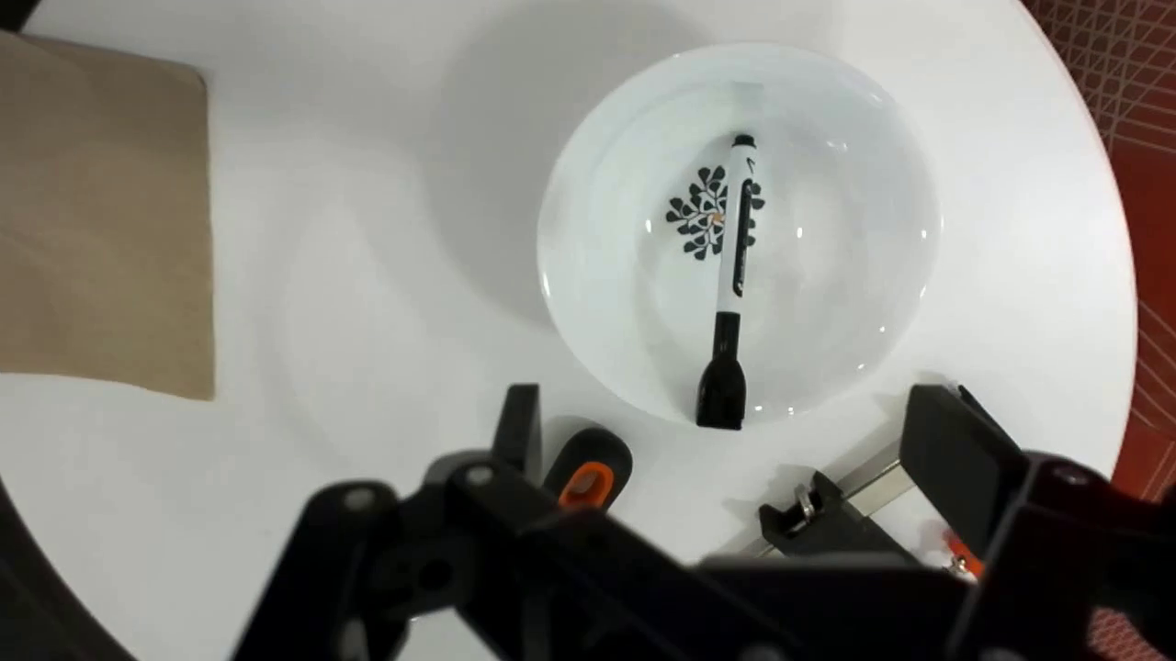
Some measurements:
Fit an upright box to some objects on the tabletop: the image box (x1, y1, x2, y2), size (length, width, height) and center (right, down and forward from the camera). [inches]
- white bowl: [537, 44, 942, 424]; [5.9, 5.9, 2.2]; [2.3, -1.6, 11.1] in

